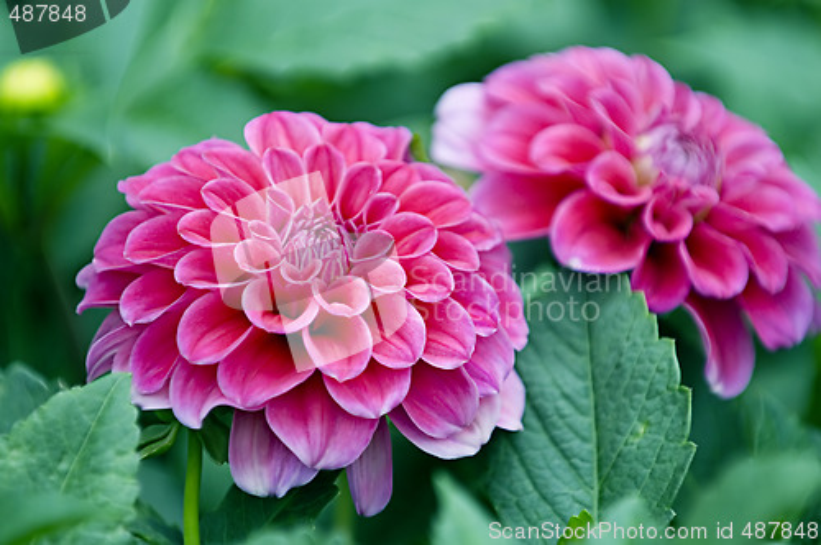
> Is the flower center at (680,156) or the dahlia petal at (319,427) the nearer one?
the dahlia petal
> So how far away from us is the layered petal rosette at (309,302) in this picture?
Approximately 32.8 cm.
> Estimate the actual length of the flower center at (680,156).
around 2.3 cm
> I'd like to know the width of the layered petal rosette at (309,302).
I'd put it at 9.9 cm.
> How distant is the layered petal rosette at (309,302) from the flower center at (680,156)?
~11.6 cm
